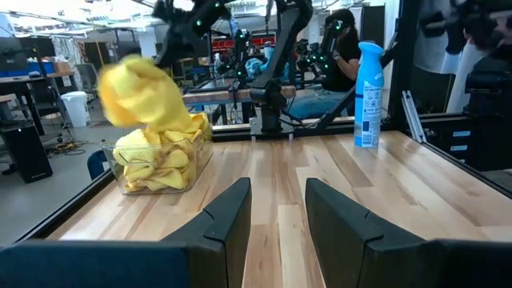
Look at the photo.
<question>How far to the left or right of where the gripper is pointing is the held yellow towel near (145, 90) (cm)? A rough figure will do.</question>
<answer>left: 22 centimeters</answer>
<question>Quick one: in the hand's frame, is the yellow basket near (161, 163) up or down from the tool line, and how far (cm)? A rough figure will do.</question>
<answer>down: 14 centimeters</answer>
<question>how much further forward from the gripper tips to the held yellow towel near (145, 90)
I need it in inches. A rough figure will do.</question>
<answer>15 inches</answer>
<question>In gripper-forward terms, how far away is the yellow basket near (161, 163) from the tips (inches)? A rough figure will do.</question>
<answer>14 inches</answer>
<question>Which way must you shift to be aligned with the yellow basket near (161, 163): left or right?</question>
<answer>left</answer>
